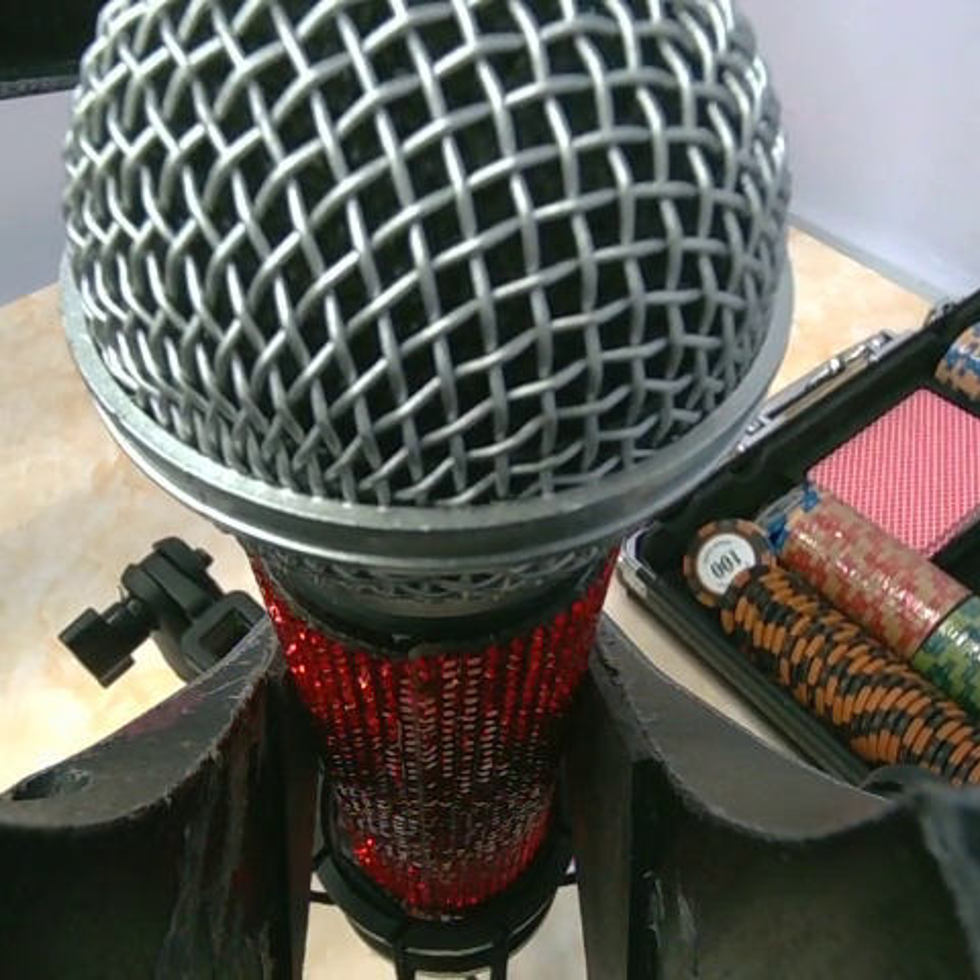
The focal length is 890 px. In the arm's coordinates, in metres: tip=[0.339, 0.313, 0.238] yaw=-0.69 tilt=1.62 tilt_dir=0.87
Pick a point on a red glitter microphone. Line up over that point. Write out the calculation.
Red glitter microphone: pixel (427, 276)
Spot straight below the gripper: (507, 964)
Error right in the image ≈ 0.007 m (measured in the arm's xy plane; from this camera angle, the point appears left of the landing spot)
Error up in the image ≈ -0.037 m (measured in the arm's xy plane; from this camera angle, the point appears above the landing spot)
Image right, in the arm's axes = (cos(yaw), sin(yaw)) = (cos(-0.69), sin(-0.69)) = (0.771, -0.637)
Image up, in the arm's axes = (-sin(yaw), cos(yaw)) = (0.637, 0.771)
Move = error right · image right + error up · image up = 0.007 · (0.771, -0.637) + (-0.037) · (0.637, 0.771) = (-0.018, -0.033) m
Target = tip + move = (0.339, 0.313) + (-0.018, -0.033) = (0.321, 0.280) m
Distance to move = √((-0.018)² + (-0.033)²) = 0.038 m
Lined up before the move (within 0.02 m)? 0.038 ≥ 0.02, so no
